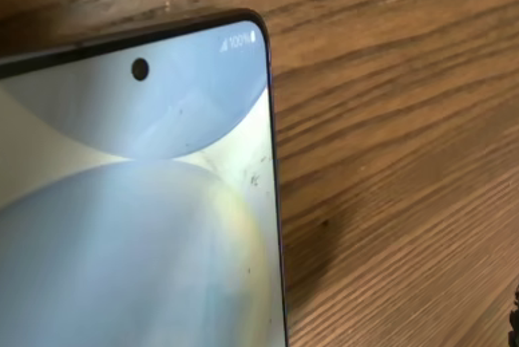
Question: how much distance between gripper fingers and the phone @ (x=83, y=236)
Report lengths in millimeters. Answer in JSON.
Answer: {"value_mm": 48}

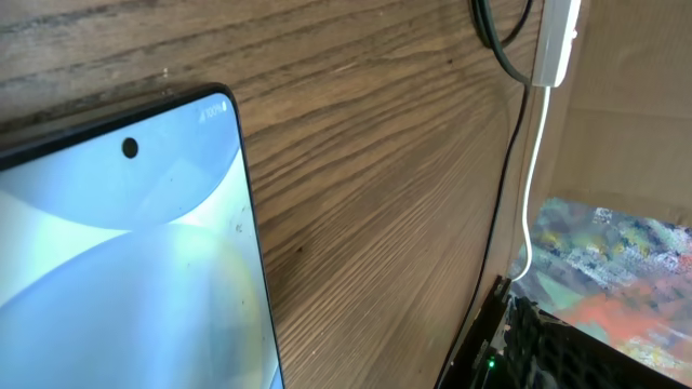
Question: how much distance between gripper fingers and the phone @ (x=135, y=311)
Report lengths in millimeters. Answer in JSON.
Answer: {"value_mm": 50}

